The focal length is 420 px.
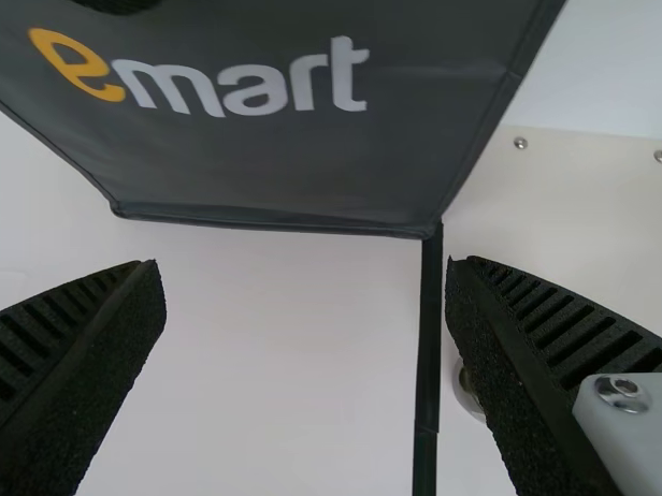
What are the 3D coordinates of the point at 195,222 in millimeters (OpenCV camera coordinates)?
(-122, -23, 381)

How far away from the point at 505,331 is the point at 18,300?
1.369 ft

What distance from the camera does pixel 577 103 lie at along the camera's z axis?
0.384 m

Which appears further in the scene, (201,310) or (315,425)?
(201,310)

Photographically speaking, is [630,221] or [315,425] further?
[630,221]

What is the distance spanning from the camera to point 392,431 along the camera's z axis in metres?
0.332

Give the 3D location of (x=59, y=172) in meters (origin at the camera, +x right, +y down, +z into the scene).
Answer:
(-0.263, -0.073, 0.406)

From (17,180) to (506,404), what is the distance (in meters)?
0.475

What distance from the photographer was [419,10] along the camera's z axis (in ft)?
0.508

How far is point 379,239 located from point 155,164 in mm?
197

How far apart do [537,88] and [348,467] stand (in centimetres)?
35.9

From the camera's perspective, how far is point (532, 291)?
95 millimetres

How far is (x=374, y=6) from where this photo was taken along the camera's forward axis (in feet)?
0.502

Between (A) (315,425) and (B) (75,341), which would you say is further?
(A) (315,425)

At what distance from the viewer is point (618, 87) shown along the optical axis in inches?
14.18

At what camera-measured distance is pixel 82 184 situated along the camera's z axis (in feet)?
1.320

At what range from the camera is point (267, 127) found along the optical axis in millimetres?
222
